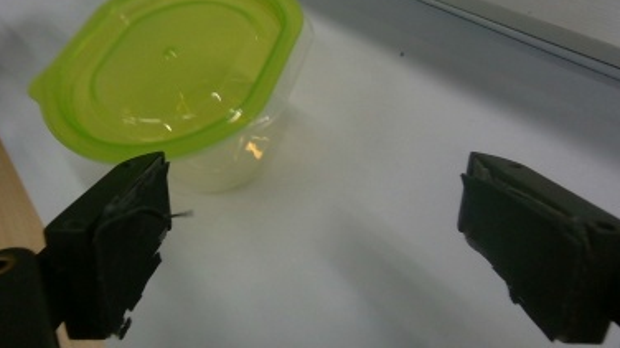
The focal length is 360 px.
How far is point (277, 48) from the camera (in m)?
0.135
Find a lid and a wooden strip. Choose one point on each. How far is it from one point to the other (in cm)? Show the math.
Lid: pixel (160, 79), depth ~ 14.0 cm
Wooden strip: pixel (5, 223), depth ~ 19.7 cm
Difference in the image plane ~ 12.6 cm
Depth difference = 19.7 - 14.0 = 5.7 cm
Distance = sqrt(difference in the image plane**2 + depth difference**2) = sqrt(12.6**2 + 5.7**2) = 13.8 cm
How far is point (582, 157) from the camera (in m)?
0.151
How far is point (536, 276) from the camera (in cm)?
6.6
